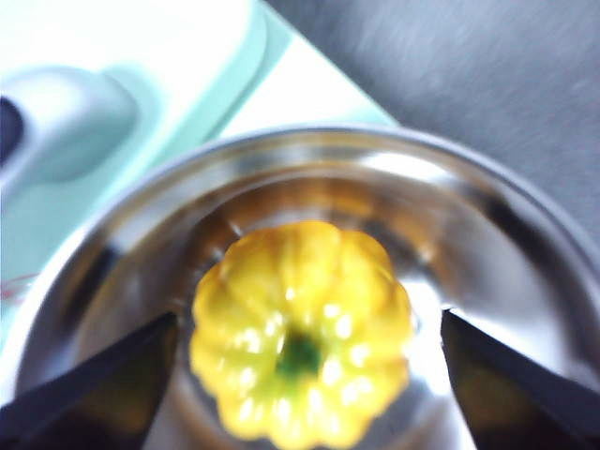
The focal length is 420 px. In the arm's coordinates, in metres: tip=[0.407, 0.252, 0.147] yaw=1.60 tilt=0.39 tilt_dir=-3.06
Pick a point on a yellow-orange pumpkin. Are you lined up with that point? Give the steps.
Yellow-orange pumpkin: at (300, 328)
Where the gripper would land: (310, 320)
Gap right in the image ≈ -0.003 m
Gap up in the image ≈ -0.003 m
Image right, in the arm's axes = (cos(yaw), sin(yaw)) = (cos(1.60), sin(1.60)) = (-0.029, 1.000)
Image up, in the arm's axes = (-sin(yaw), cos(yaw)) = (-1.000, -0.029)
Move = gap right · image right + gap up · image up = -0.003 · (-0.029, 1.000) + (-0.003) · (-1.000, -0.029) = (0.003, -0.003) m
New position = tip + move = (0.407, 0.252) + (0.003, -0.003) = (0.410, 0.249) m
Length of the move = √(0.003² + (-0.003)²) = 0.004 m
Lined up (within 0.02 m)? 0.004 < 0.02, so yes
